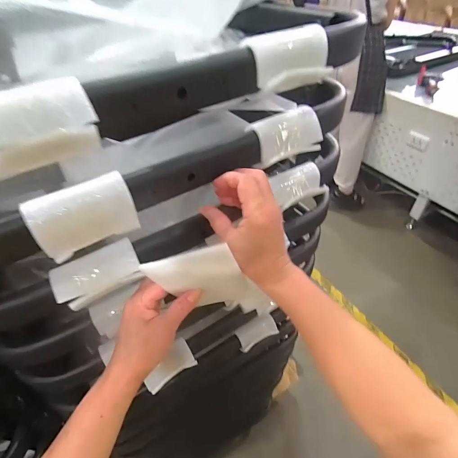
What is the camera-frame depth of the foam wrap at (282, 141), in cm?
33.7
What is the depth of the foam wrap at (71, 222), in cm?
26.1
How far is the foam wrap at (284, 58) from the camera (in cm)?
27.7
